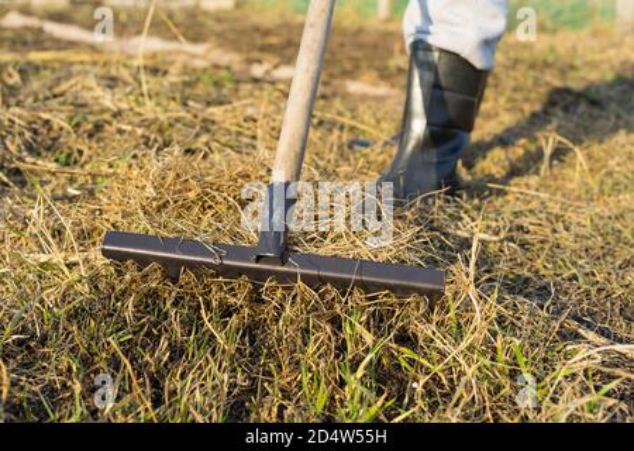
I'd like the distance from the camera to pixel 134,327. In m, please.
The distance from the camera to pixel 134,327 is 1.359 m.

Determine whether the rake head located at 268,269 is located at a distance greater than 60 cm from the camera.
Yes

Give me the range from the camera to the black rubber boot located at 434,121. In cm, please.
The range from the camera to the black rubber boot located at 434,121 is 188.5 cm.

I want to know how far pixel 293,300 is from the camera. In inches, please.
Looking through the camera, pixel 293,300 is about 54.4 in away.

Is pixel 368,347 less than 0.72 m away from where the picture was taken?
No

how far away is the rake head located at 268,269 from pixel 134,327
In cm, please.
Going straight from pixel 134,327 to the rake head located at 268,269 covers 18.6 cm.

